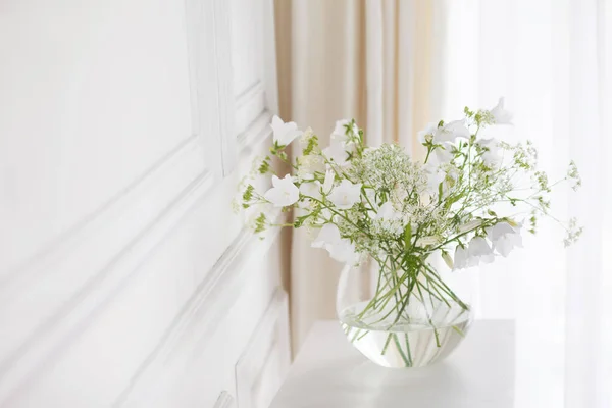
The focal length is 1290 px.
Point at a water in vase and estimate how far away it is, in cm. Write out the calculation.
Position in the image: (405, 334)
Edges: (346, 334), (466, 332)
Size in pixels = √((466 - 346)² + (334 - 332)²) = 120 px
True size ≈ 15.1 cm
Depth = focal length × true size / size in pixels = 1290 × 15.1 / 120 = 162.3 cm
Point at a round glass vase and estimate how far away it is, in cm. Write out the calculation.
Position in the image: (403, 313)
Edges: (336, 305), (470, 321)
Size in pixels = √((470 - 336)² + (321 - 305)²) = 135 px
True size ≈ 17.1 cm
Depth = focal length × true size / size in pixels = 1290 × 17.1 / 135 = 163.4 cm
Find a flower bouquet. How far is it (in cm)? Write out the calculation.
Position in the image: (407, 221)
Edges: (254, 227), (575, 221)
Size in pixels = √((575 - 254)² + (227 - 221)²) = 321 px
True size ≈ 39.8 cm
Depth = focal length × true size / size in pixels = 1290 × 39.8 / 321 = 159.9 cm
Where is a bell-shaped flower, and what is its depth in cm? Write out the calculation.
Position in the image: (336, 244)
Edges: (319, 232), (356, 261)
Size in pixels = √((356 - 319)² + (261 - 232)²) = 47 px
True size ≈ 5.7 cm
Depth = focal length × true size / size in pixels = 1290 × 5.7 / 47 = 156.4 cm
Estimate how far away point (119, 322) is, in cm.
130.9
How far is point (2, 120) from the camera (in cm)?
111.2
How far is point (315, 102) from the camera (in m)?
2.098
